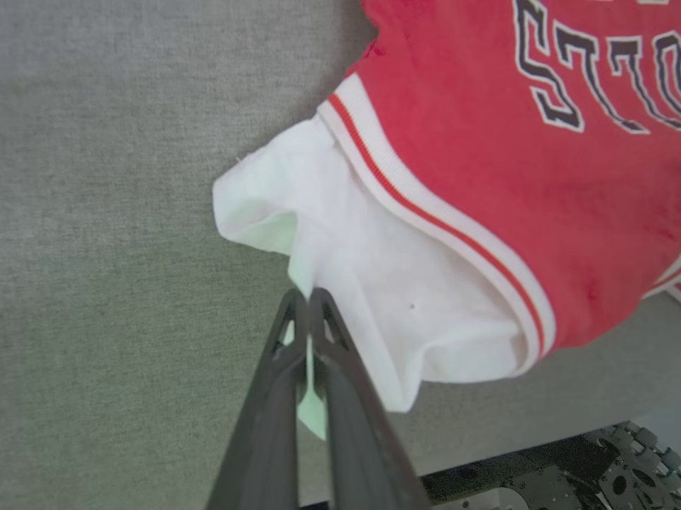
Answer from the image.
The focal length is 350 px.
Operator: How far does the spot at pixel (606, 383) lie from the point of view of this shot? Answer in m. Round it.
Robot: It's 0.21 m away.
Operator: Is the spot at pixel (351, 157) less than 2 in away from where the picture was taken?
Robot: no
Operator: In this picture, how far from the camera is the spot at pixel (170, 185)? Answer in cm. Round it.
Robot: 13 cm.
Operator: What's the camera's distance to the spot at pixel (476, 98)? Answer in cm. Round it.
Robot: Roughly 16 cm.
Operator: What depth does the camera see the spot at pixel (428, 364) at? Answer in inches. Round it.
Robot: Roughly 5 in from the viewpoint.
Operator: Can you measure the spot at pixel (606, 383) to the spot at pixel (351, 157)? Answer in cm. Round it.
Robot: 20 cm or so.
